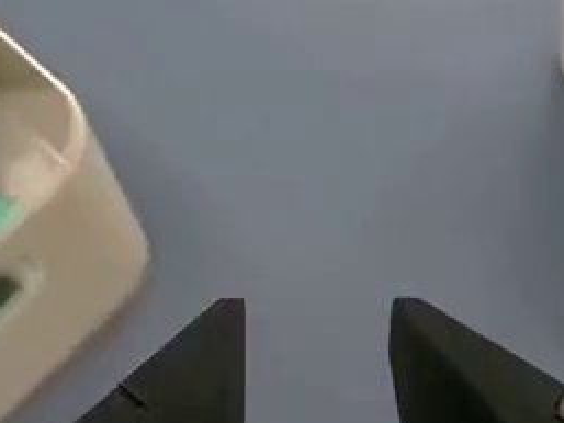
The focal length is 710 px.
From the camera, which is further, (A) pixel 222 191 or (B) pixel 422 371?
(A) pixel 222 191

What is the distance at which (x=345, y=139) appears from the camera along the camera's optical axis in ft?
0.908

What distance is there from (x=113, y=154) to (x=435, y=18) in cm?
14.5

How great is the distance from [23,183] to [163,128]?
61mm

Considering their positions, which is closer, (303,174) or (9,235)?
(9,235)

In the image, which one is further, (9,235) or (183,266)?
(183,266)

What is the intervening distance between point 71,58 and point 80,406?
16.2 centimetres

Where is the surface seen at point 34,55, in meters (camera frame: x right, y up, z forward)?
(-0.116, 0.073, 0.330)

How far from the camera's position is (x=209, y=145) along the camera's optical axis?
28.7cm

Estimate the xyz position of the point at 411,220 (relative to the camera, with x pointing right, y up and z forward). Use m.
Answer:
(0.046, -0.003, 0.255)

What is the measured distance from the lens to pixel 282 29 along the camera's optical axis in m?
0.310

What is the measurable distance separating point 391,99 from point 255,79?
58mm

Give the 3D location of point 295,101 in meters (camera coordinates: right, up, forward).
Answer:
(0.005, 0.044, 0.290)

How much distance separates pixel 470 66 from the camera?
0.926ft

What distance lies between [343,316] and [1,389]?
0.381 feet

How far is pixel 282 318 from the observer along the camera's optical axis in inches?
9.67

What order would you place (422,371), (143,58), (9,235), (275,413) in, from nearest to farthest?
(422,371) < (9,235) < (275,413) < (143,58)

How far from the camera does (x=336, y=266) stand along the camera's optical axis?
0.826 feet

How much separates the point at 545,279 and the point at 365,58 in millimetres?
116

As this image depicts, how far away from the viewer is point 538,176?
0.834 feet

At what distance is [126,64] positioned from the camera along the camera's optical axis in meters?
0.317

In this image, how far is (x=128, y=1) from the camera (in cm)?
33.6

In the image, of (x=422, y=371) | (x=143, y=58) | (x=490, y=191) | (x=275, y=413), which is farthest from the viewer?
(x=143, y=58)
